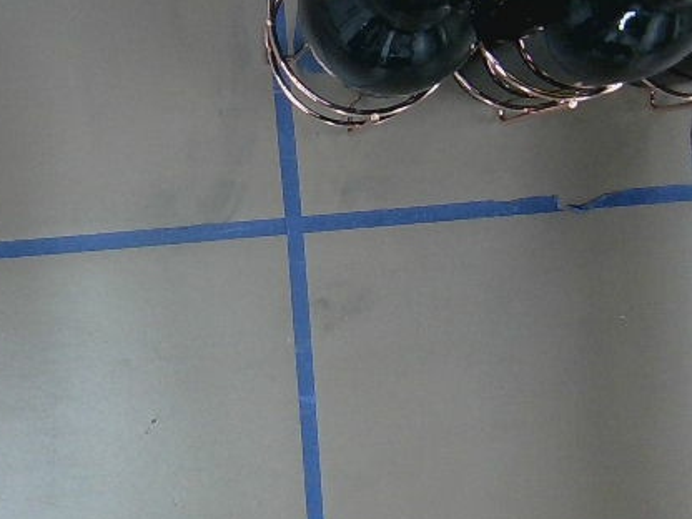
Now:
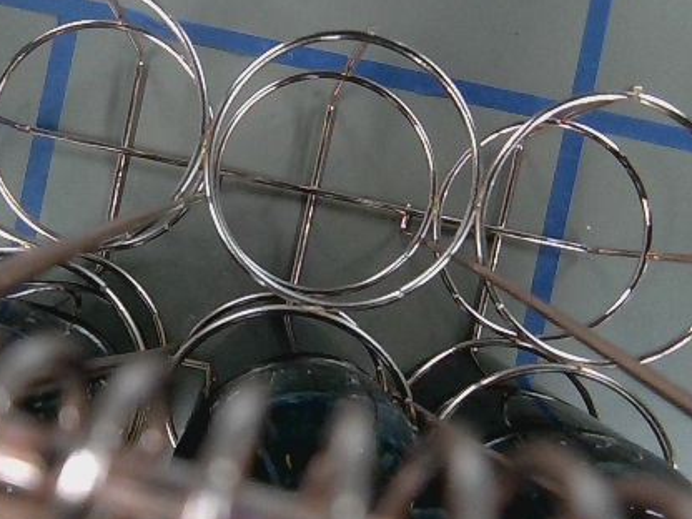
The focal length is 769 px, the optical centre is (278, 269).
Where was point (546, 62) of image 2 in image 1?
out of view
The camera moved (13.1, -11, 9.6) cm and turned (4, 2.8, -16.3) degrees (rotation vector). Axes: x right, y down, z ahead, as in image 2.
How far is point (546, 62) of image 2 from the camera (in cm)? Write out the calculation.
In image 1: out of view, so can't triangulate
Depth by eye ≈ 35.3 cm
